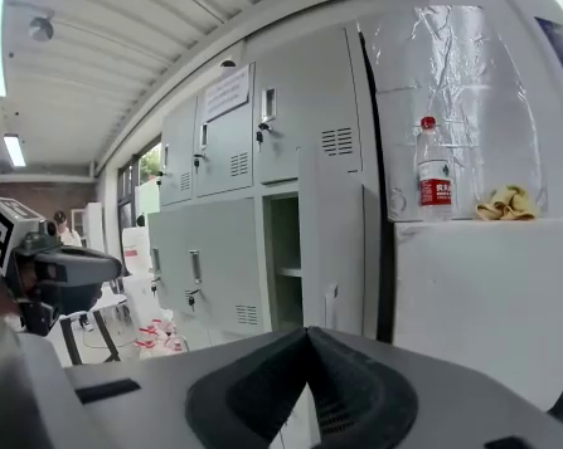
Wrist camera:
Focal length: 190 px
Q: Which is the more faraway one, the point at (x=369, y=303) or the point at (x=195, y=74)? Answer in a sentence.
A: It's the point at (x=195, y=74).
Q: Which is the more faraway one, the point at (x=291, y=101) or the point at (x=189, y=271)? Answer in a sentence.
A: It's the point at (x=189, y=271).
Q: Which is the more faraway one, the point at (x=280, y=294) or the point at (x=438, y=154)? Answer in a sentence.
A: It's the point at (x=280, y=294).
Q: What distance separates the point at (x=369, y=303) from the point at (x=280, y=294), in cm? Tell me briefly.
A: Just about 26.5 centimeters.
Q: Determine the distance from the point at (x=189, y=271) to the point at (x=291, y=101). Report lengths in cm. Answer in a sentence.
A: My estimate is 62.5 centimeters.
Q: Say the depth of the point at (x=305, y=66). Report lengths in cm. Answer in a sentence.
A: It's 42.9 centimeters away.
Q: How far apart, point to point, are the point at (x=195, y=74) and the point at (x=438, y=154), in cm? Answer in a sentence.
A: My estimate is 202.1 centimeters.
